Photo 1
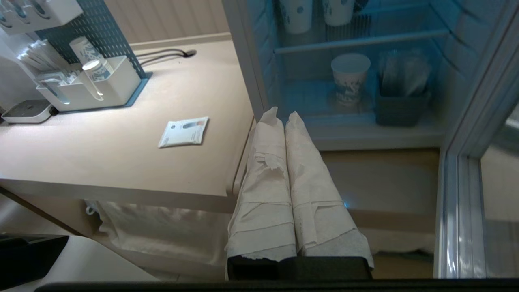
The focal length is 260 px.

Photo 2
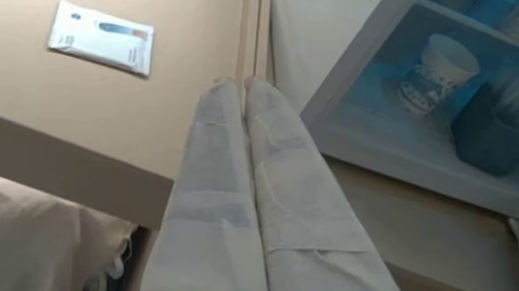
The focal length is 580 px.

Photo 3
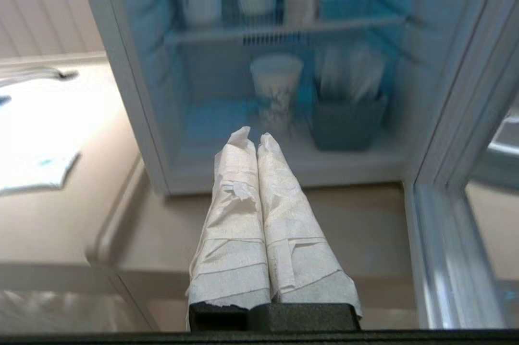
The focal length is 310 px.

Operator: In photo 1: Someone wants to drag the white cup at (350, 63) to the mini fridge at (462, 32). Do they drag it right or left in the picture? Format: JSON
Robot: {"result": "right"}
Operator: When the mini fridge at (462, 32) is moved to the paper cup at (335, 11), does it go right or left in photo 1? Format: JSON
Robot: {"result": "left"}
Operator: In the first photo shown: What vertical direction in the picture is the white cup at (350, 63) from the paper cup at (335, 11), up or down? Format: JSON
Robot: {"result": "down"}
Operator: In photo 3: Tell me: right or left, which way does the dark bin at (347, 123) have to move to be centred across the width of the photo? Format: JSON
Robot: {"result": "left"}
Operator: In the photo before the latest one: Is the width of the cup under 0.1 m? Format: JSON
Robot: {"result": true}
